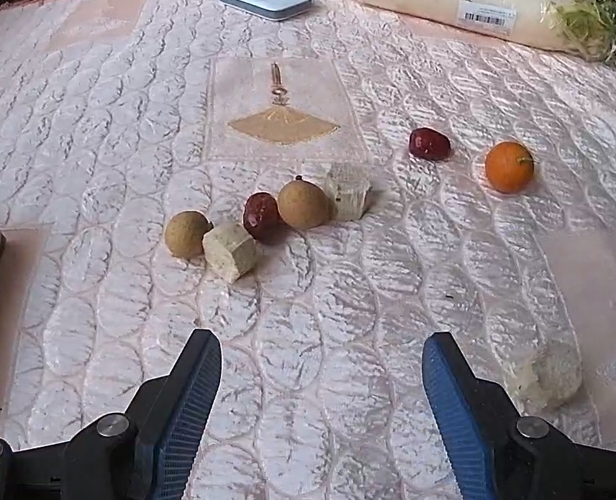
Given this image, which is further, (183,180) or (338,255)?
(183,180)

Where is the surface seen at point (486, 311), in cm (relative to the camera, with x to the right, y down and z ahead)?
(9.2, 3.2, 21.6)

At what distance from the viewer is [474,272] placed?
0.754 ft

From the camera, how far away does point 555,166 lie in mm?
284

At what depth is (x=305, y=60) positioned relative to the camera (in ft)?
1.157

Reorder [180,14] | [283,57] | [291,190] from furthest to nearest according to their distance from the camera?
[180,14]
[283,57]
[291,190]

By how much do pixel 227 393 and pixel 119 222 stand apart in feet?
0.400

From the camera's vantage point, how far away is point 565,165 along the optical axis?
0.947 feet

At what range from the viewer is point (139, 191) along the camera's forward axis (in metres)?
0.257

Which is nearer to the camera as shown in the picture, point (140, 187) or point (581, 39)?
point (140, 187)

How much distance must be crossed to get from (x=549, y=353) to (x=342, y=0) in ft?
1.381

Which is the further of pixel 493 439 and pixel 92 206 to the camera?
pixel 92 206

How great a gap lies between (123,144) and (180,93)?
0.217ft

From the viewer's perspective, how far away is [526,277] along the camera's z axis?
0.228 m

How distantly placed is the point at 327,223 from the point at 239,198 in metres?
0.054

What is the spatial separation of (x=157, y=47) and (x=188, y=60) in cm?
4.3

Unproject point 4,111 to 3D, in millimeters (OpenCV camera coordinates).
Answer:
(-267, -119, 309)

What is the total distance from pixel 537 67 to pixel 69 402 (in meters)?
0.465

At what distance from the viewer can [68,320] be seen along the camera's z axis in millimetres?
202

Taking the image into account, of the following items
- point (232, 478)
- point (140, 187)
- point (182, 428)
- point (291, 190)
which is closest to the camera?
point (182, 428)

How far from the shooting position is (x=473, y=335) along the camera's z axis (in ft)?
0.679

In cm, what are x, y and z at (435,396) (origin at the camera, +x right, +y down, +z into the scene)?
(3.3, 3.8, 10.8)

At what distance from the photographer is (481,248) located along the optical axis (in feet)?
0.787
